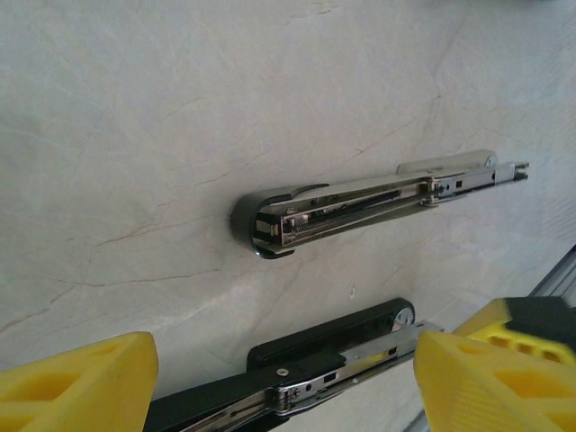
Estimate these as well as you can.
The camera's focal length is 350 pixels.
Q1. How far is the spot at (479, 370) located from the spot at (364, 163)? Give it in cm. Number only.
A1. 16.7

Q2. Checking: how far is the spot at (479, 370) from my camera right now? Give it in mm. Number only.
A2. 67

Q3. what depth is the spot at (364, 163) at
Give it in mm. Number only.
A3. 221

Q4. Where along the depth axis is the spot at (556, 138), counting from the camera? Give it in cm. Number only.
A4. 45.1

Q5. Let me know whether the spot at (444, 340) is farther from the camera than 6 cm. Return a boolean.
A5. True

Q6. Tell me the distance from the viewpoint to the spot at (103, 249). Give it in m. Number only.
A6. 0.135

